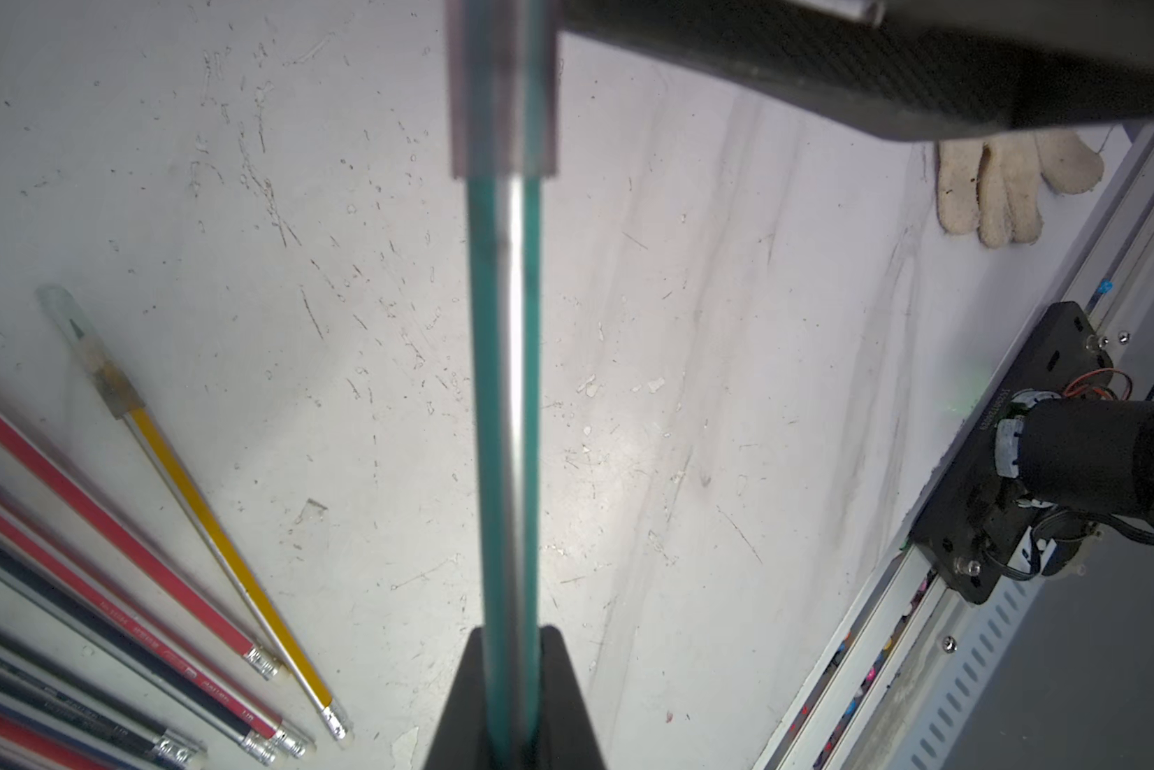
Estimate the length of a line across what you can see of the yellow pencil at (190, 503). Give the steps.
True size ≈ 20.3 cm
Edges: (46, 286), (347, 737)
Size in the image = √((347 - 46)² + (737 - 286)²) = 542 px
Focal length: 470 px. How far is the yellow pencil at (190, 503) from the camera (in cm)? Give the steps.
Distance from the camera = focal length × true size / size in the image = 470 × 20.3 / 542 = 17.6 cm
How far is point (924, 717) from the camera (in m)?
0.300
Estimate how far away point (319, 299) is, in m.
0.197
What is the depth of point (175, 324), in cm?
18.3
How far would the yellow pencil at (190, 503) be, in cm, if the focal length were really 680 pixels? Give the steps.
Distance from the camera = focal length × true size / size in the image = 680 × 20.3 / 542 = 25.5 cm
